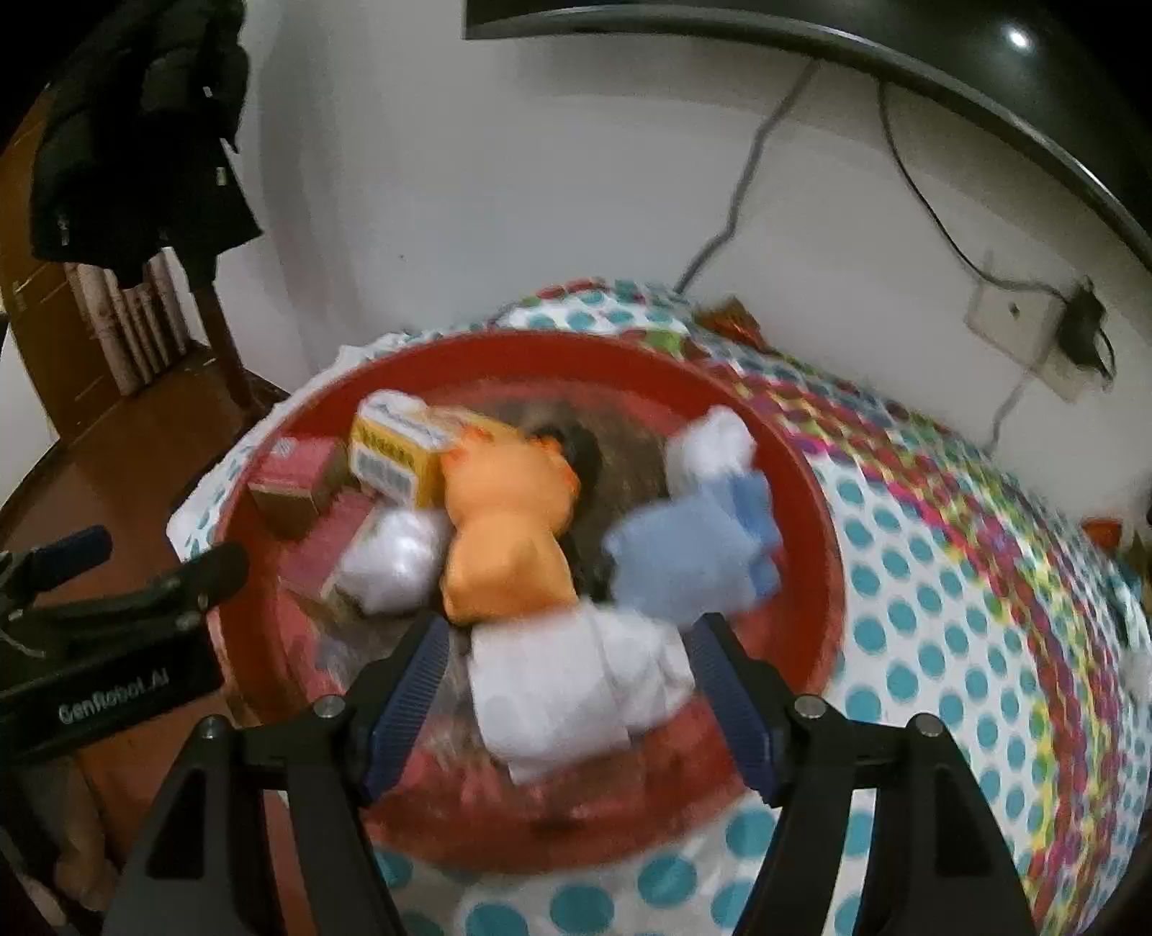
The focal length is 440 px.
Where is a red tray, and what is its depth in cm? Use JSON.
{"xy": [610, 807], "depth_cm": 14.2}
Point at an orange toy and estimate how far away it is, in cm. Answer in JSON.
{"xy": [510, 495], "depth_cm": 16.6}
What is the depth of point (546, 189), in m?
0.42
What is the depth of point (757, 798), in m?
0.14
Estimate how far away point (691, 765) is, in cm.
15.2
